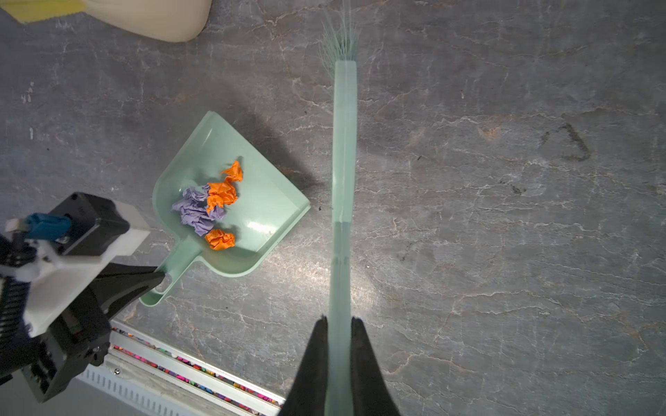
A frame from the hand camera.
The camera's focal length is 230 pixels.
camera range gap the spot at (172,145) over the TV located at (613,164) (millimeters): No TV visible
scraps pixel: (212,205)
